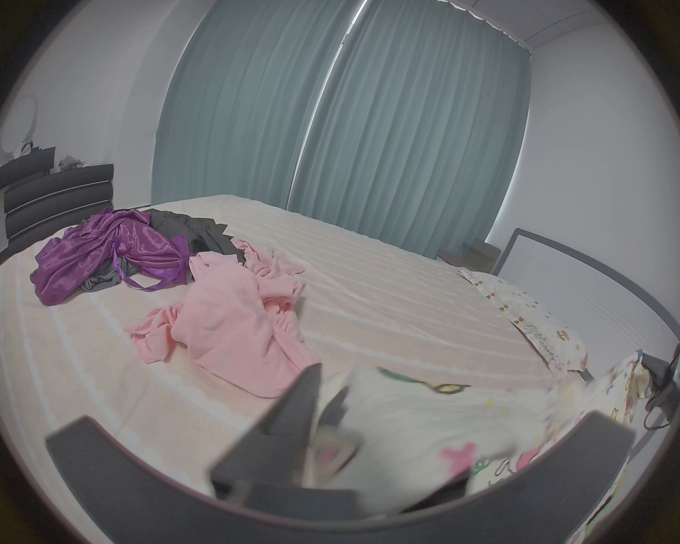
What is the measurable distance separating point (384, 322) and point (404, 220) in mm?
1172

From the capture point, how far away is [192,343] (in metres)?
0.15

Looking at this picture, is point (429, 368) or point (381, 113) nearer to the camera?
point (429, 368)

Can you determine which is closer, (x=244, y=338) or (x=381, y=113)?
(x=244, y=338)

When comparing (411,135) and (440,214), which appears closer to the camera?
(411,135)

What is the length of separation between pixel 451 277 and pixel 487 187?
40.27 inches

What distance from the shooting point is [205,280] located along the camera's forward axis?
0.593 feet

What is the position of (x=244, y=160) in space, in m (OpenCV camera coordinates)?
(-0.758, -0.890, 1.234)

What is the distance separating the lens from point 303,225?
2.808 feet

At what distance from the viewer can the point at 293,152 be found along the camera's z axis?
1.18 m

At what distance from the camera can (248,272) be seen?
0.21 meters

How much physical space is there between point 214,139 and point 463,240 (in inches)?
91.32

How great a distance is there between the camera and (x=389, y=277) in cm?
57.8

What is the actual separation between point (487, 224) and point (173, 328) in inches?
74.13

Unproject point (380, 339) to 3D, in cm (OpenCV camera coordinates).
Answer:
(7.3, 11.7, 30.2)

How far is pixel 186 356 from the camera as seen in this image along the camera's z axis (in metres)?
0.16

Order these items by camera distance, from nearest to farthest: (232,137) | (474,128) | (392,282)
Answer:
1. (392,282)
2. (474,128)
3. (232,137)

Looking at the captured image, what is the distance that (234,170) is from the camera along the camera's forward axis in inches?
50.13

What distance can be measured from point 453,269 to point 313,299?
1.00 metres

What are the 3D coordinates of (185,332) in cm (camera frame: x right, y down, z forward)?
(-16.0, 6.3, 15.2)

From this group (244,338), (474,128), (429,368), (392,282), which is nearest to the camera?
(244,338)

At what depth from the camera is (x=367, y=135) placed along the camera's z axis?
1.10m

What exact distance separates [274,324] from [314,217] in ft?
4.17
